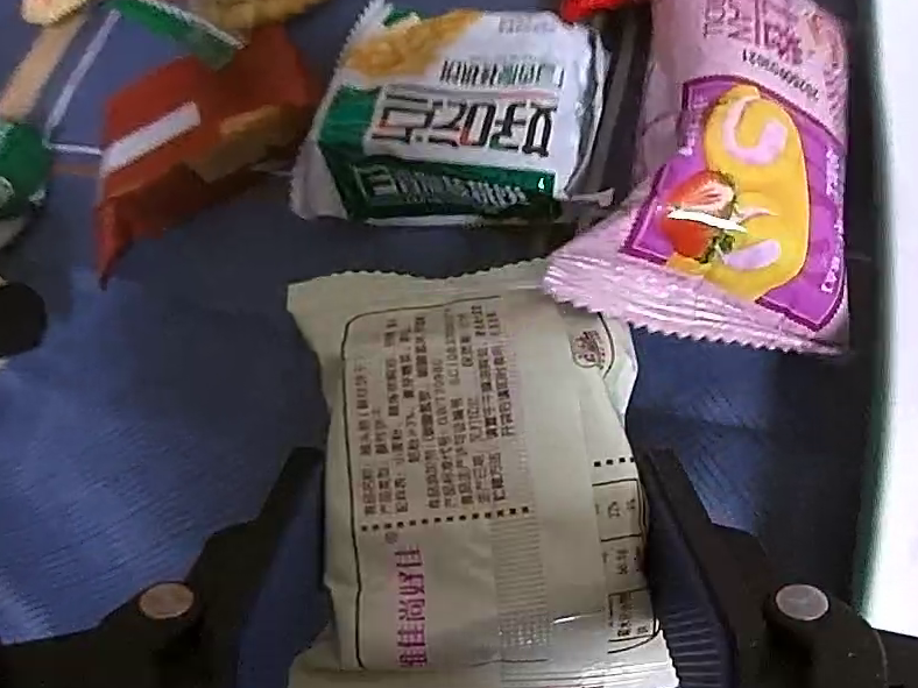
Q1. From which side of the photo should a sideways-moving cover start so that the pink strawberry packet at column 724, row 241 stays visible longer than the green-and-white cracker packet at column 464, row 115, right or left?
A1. Left

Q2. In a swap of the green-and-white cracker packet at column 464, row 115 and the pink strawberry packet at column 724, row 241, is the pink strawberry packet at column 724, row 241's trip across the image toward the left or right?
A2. Left

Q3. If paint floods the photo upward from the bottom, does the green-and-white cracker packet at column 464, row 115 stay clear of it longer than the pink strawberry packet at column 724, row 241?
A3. Yes

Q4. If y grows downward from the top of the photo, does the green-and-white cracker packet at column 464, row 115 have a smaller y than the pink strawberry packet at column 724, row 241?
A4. Yes

